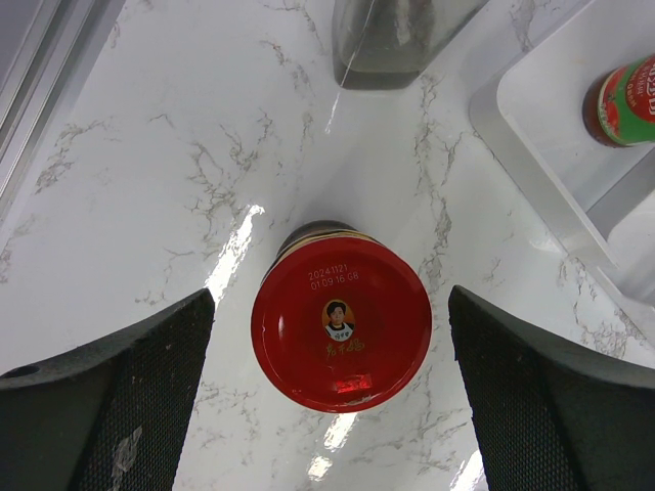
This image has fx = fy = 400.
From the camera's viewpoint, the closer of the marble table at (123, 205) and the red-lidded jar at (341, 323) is the red-lidded jar.
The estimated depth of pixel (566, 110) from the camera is 274 mm.
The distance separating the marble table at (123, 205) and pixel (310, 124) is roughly 135 mm.
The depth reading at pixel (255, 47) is 258 mm.
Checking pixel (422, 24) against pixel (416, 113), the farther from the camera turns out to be pixel (416, 113).
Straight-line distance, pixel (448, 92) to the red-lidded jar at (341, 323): 199 mm.
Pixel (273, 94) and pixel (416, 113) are 96 mm apart.
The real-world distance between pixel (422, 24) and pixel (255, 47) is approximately 120 mm.
